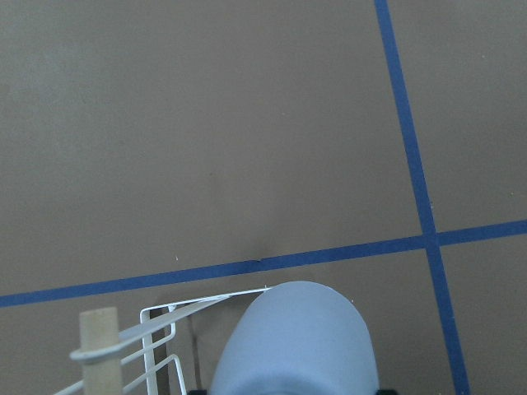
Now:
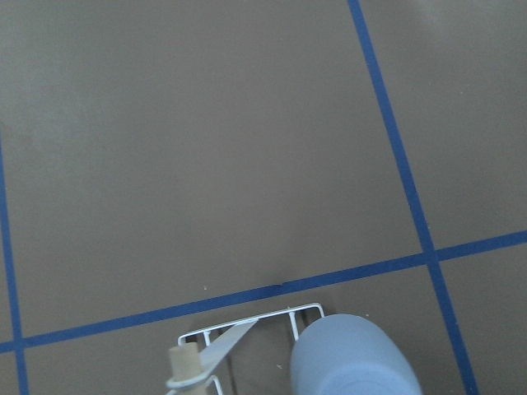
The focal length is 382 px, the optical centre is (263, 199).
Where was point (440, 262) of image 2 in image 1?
[440, 247]
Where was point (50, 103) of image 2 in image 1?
[32, 50]
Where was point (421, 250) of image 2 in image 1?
[420, 232]
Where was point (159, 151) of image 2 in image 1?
[140, 107]
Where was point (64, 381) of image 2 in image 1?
[19, 347]
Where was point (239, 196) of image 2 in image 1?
[222, 160]
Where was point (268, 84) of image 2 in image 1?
[263, 40]
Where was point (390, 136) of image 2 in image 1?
[395, 103]
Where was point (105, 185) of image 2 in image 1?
[80, 140]
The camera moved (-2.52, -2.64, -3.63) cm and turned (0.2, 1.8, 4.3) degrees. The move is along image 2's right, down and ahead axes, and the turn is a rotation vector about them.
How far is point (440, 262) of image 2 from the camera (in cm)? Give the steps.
In image 1: (440, 247)
Lens distortion: small
Corrected for the turn = (440, 247) rotated by (-0.2, -1.8, -4.3) degrees = (429, 235)
Shift in y = 235 - 262 = -27 px
Pixels from centre = 235 - 199 = 36 px
Depth = (focal length * move down - pixels from centre * move ahead) / shift = (382 * (-2.64) - 36 * (-3.63)) / (-27) = (-1008.48 - (-130.68)) / (-27) = -877.8 / (-27) = 32.5 cm
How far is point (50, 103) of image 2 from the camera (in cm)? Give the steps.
In image 1: (32, 50)
Lens distortion: small
Corrected for the turn = (32, 50) rotated by (-0.2, -1.8, -4.3) degrees = (5, 67)
Shift in x = 5 - 50 = -45 px
Pixels from centre = 5 - 263 = -258 px
Depth = (focal length * move right - pixels from centre * move ahead) / shift = (382 * (-2.52) - (-258) * (-3.63)) / (-45) = (-962.64 - 936.54) / (-45) = -1899.18 / (-45) = 42.2 cm
